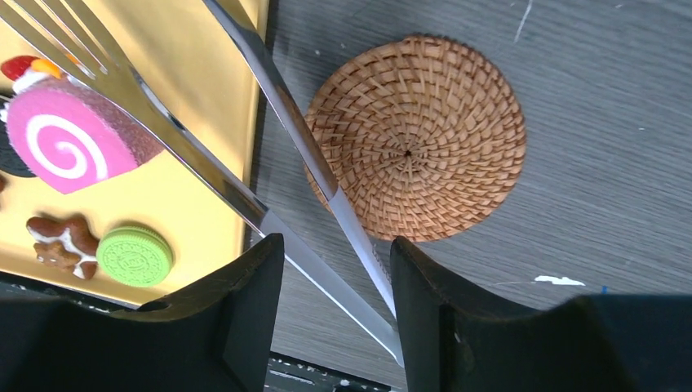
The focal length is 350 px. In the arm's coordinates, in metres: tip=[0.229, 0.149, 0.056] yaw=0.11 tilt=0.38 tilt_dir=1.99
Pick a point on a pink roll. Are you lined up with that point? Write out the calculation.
Pink roll: at (77, 140)
Where the gripper would land: (341, 212)
Offset right in the image ≈ -0.115 m
Offset up in the image ≈ 0.037 m
Image right, in the arm's axes = (cos(yaw), sin(yaw)) = (cos(0.11), sin(0.11)) = (0.994, 0.110)
Image up, in the arm's axes = (-sin(yaw), cos(yaw)) = (-0.110, 0.994)
Move = offset right · image right + offset up · image up = -0.115 · (0.994, 0.110) + 0.037 · (-0.110, 0.994) = (-0.118, 0.024) m
Target = tip + move = (0.229, 0.149) + (-0.118, 0.024) = (0.111, 0.173) m
Length of the move = √((-0.118)² + 0.024²) = 0.120 m
Lined up (within 0.02 m)? 0.120 ≥ 0.02, so no
